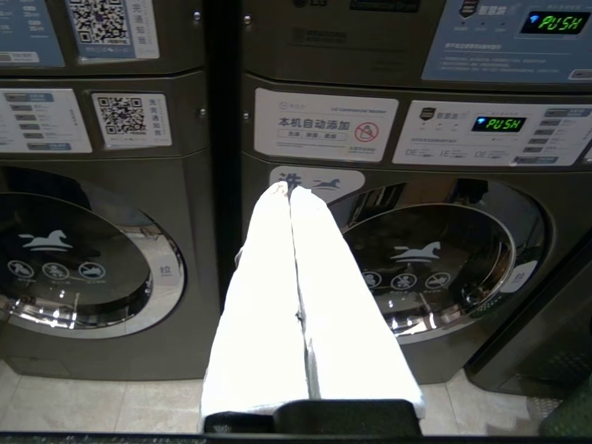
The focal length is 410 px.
Tell me the x, y and z of the QR label as seen from the camera, in inches, with x right, y down, z forward. (-6.7, -6.2, 22.4)
Tell me the coordinates of the QR sticker in the camera's frame of reference, where the axes are x right, y down, z forward, in inches. (-6.9, -9.2, 19.1)
